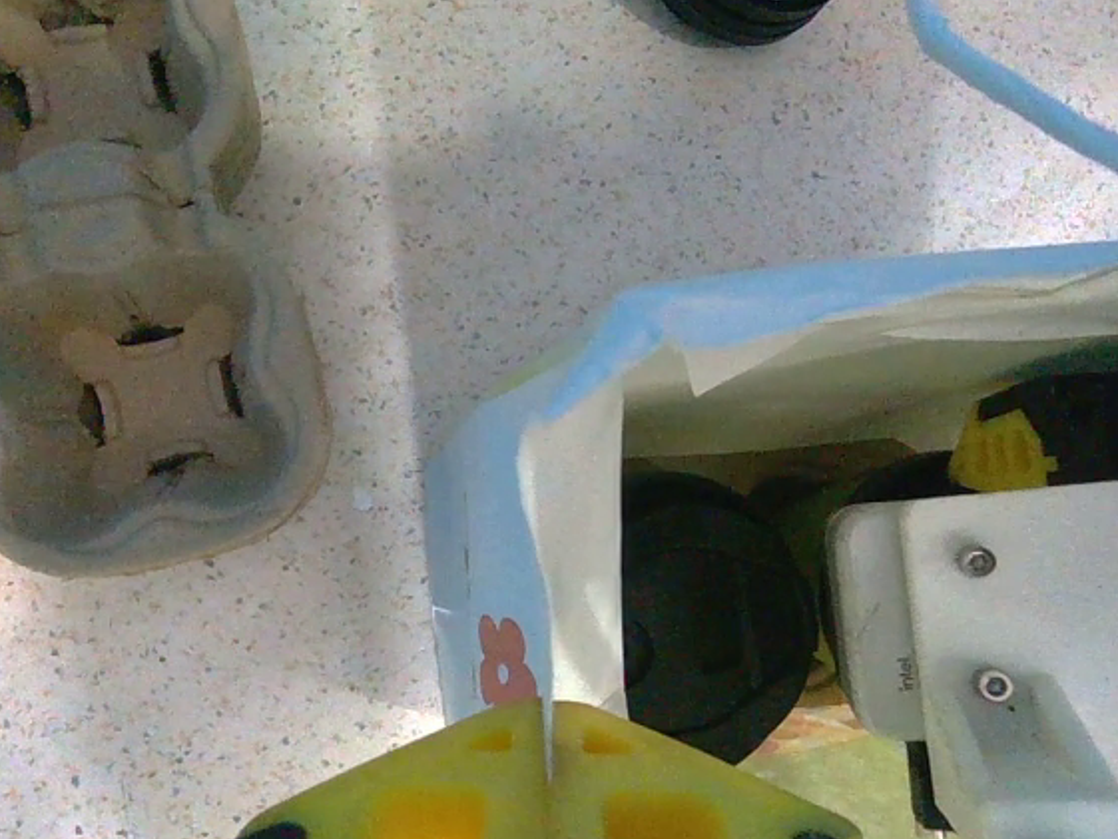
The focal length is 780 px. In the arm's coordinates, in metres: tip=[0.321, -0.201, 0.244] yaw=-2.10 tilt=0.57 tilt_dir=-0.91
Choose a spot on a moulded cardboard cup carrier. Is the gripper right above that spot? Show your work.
Moulded cardboard cup carrier: at (120, 403)
Where the gripper would land: (420, 576)
Error right in the picture ≈ -0.105 m
Error up in the picture ≈ 0.064 m
Picture right, in the arm's axes = (cos(yaw), sin(yaw)) = (cos(-2.10), sin(-2.10)) = (-0.505, -0.863)
Picture up, in the arm's axes = (-sin(yaw), cos(yaw)) = (0.863, -0.505)
Move = error right * picture right + error up * picture up = -0.105 * (-0.505, -0.863) + 0.064 * (0.863, -0.505) = (0.108, 0.058) m
Target = tip + move = (0.321, -0.201) + (0.108, 0.058) = (0.429, -0.143) m
Distance to move = sqrt(0.108^2 + 0.058^2) = 0.123 m
Lined up (within 0.02 m)? 0.123 >= 0.02, so no
